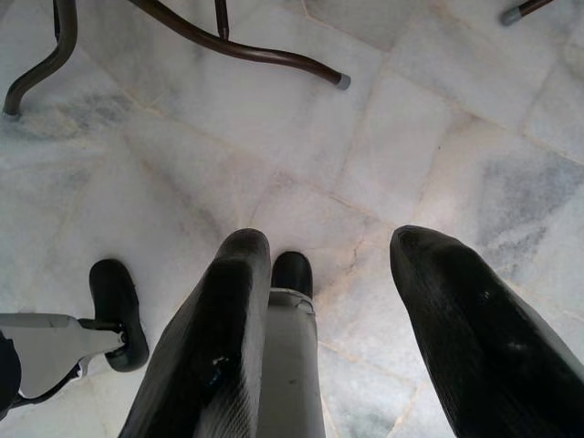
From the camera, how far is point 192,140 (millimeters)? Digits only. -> 688
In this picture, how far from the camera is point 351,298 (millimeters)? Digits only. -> 648
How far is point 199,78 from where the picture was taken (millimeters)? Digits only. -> 700
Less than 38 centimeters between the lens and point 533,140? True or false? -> False
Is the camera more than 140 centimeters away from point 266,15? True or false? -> False
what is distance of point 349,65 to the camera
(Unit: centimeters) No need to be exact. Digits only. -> 70
